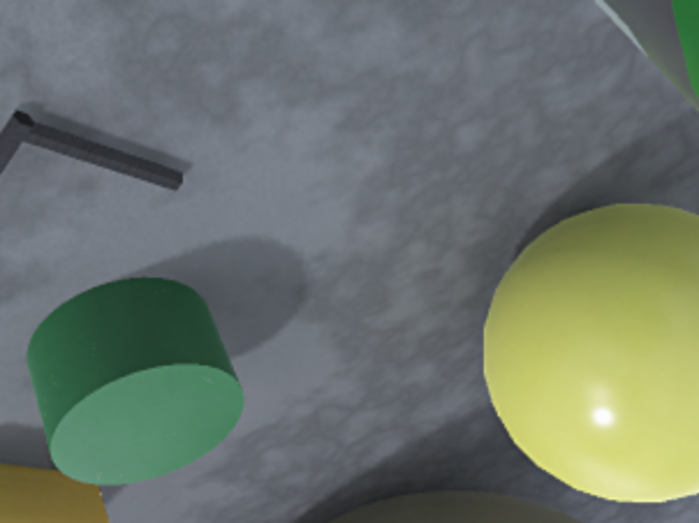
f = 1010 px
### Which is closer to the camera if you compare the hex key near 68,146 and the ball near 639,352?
the hex key

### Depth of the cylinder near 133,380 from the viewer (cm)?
18.3 cm

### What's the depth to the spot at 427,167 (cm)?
20.9 cm

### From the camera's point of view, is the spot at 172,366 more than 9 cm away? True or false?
true

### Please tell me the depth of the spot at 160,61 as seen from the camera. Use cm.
16.3 cm

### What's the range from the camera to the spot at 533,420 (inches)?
8.4 in

